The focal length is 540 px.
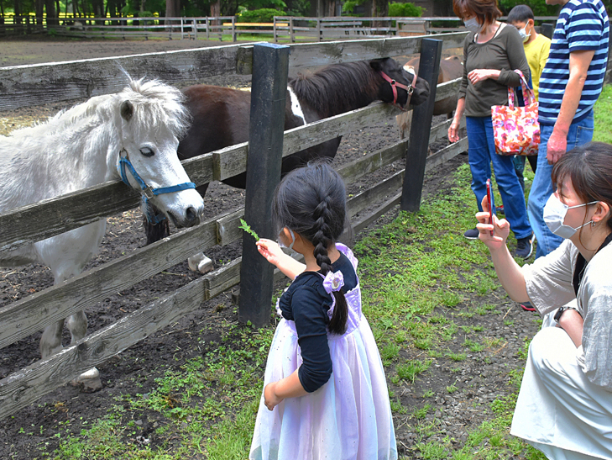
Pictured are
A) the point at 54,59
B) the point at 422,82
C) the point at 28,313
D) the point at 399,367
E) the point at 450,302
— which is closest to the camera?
the point at 28,313

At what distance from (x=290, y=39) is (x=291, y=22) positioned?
1.12m

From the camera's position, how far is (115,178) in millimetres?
2831

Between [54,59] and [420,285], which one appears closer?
[420,285]

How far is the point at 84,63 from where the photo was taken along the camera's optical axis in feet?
7.84

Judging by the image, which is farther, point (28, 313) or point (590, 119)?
point (590, 119)

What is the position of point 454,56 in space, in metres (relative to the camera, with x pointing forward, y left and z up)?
(9.05, -2.55, 2.96)

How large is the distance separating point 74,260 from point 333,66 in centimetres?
296

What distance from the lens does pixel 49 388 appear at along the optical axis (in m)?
2.51

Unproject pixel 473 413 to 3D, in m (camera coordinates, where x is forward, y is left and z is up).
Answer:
(2.81, -0.88, -0.95)

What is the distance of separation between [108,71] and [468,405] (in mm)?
2460

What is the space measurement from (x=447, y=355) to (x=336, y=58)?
217 centimetres

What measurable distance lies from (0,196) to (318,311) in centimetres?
209

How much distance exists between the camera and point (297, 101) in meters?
4.52

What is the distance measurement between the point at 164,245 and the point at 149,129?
65cm

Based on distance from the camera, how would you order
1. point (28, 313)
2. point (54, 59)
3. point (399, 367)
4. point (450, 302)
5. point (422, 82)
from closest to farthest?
1. point (28, 313)
2. point (399, 367)
3. point (450, 302)
4. point (422, 82)
5. point (54, 59)

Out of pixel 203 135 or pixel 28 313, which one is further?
pixel 203 135

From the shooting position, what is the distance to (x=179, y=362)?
10.5 ft

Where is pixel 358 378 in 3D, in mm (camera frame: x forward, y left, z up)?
(1873, -181, -510)

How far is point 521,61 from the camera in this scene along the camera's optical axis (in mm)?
4145

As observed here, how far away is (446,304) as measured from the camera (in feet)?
12.7

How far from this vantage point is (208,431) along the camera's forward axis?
265 centimetres

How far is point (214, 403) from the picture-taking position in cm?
283
